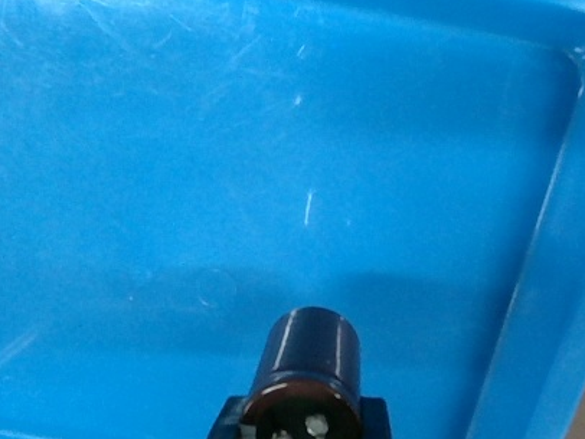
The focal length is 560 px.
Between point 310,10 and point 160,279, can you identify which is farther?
point 160,279

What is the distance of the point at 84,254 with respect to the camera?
22.1 cm

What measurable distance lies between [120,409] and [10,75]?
0.140 meters

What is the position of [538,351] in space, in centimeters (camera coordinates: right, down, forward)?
(8.9, 4.8, 19.3)

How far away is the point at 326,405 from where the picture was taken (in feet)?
0.425

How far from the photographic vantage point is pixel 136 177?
0.209m

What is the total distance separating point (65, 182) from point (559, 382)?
0.630 feet

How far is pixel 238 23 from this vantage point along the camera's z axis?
18.8 cm

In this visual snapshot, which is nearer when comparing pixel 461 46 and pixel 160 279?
pixel 461 46

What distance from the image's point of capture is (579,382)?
0.609 feet

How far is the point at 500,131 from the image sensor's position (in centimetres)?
19.0

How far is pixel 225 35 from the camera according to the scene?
0.621 feet

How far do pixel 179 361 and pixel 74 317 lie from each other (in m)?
0.045

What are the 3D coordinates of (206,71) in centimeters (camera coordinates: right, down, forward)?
(-2.9, -5.0, 19.4)

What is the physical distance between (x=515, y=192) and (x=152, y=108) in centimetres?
13.2

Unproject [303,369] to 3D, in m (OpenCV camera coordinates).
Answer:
(0.003, 0.037, 0.135)

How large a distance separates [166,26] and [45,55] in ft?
0.142

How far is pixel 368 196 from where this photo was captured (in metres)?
0.202

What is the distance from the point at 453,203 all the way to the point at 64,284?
15.3 cm

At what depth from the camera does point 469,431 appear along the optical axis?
0.231m
